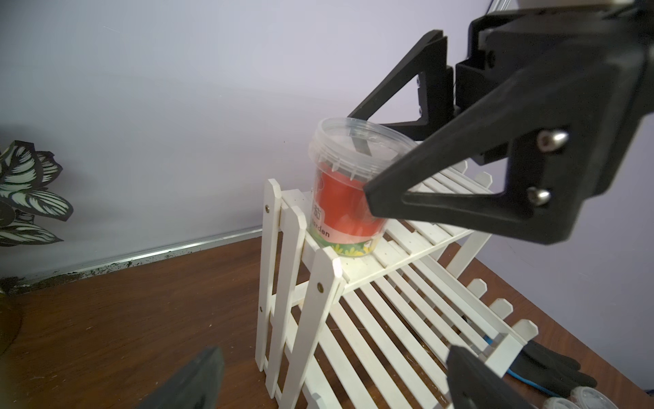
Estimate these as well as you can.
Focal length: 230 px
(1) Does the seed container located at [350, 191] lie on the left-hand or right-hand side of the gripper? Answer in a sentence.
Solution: Aligning the TCP with the seed container located at [350, 191] requires a shift to the right.
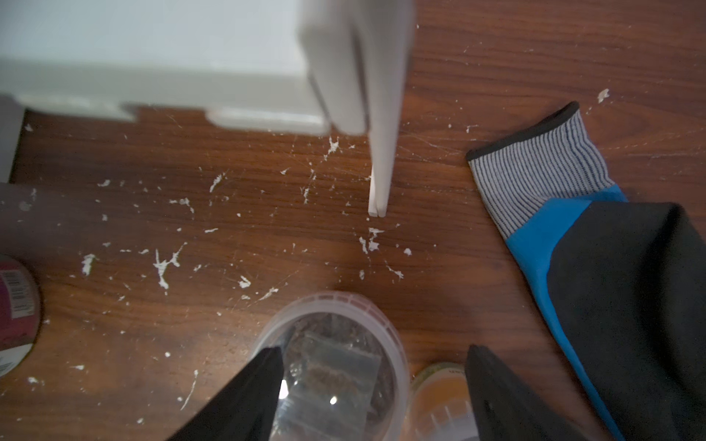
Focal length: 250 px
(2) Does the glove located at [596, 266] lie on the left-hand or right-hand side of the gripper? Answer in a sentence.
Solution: Aligning the TCP with the glove located at [596, 266] requires a shift to the right.
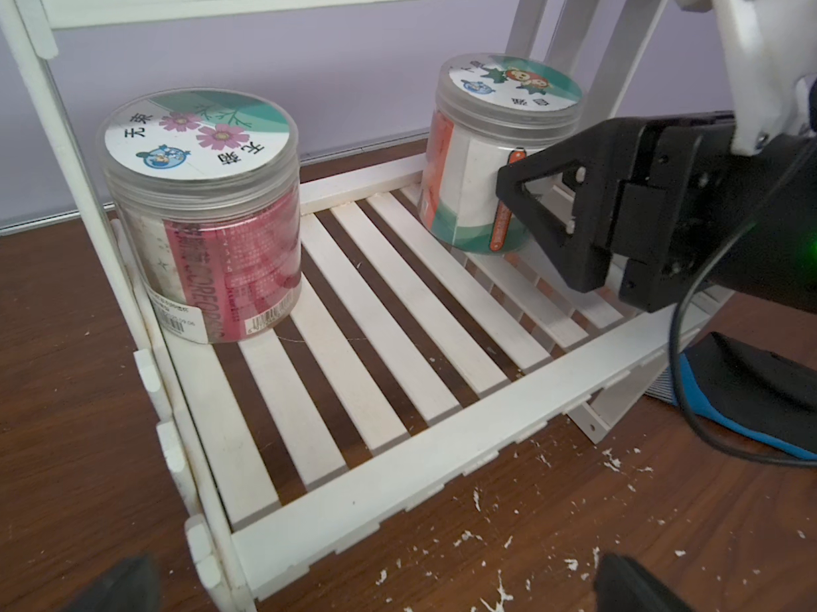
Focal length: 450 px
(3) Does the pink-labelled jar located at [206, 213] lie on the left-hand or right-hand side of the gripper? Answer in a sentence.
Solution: Aligning the TCP with the pink-labelled jar located at [206, 213] requires a shift to the left.
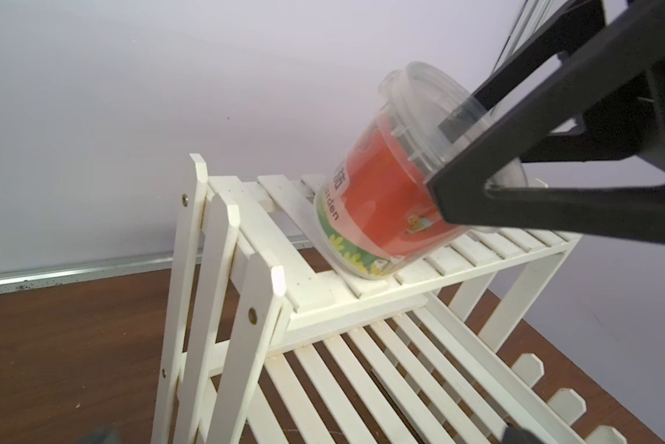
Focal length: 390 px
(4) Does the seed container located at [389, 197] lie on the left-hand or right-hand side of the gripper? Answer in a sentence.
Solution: Aligning the TCP with the seed container located at [389, 197] requires a shift to the right.
